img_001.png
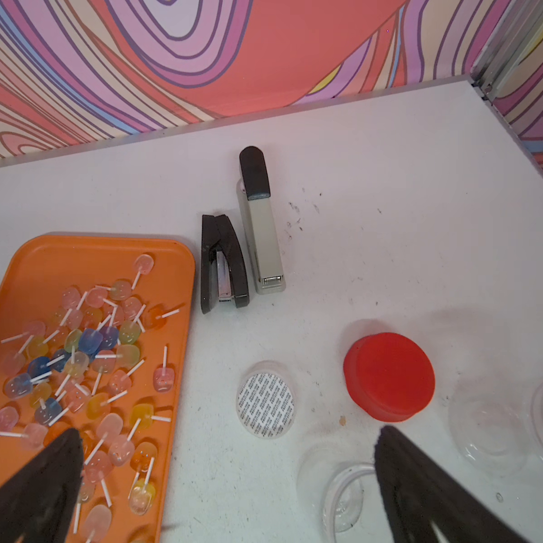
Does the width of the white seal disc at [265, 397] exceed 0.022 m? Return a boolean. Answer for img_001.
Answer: true
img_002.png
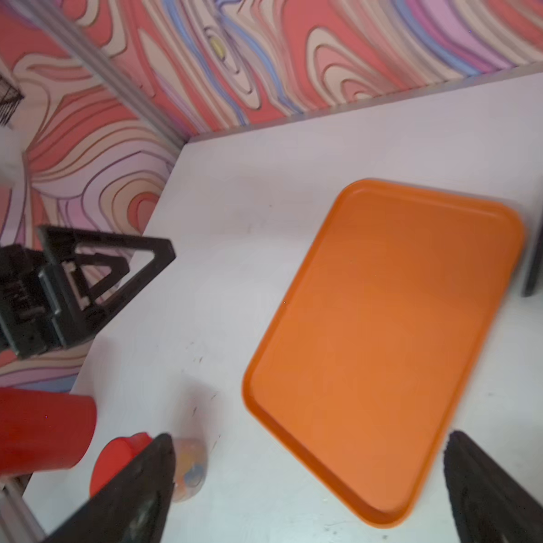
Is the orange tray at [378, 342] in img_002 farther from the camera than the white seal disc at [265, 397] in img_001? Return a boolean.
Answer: true
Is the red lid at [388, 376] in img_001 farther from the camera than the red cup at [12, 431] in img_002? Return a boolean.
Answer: false
